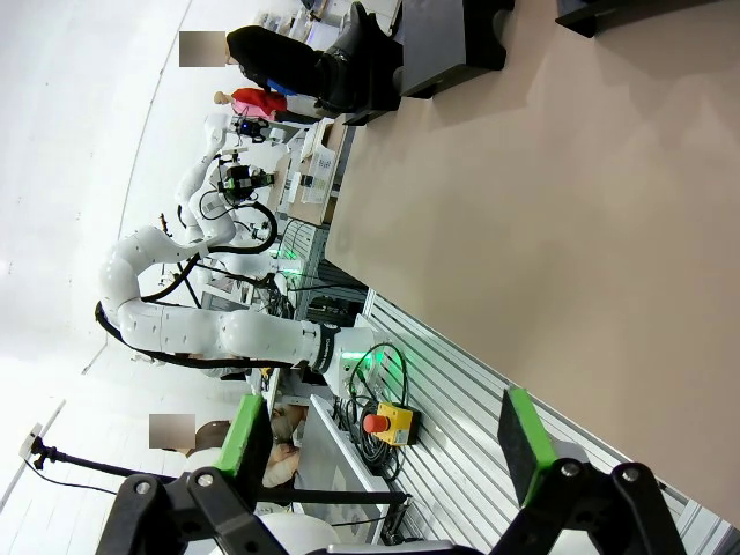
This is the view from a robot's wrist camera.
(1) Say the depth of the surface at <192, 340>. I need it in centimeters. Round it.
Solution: Close to 88 centimeters.
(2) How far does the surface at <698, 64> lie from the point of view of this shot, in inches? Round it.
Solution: Its depth is about 9 inches.
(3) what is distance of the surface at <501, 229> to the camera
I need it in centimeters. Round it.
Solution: 48 centimeters.
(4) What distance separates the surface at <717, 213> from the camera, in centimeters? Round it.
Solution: About 23 centimeters.
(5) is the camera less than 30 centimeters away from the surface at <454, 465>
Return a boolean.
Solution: false
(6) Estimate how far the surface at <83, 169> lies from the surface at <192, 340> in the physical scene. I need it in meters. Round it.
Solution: Roughly 4.52 meters in a straight line.
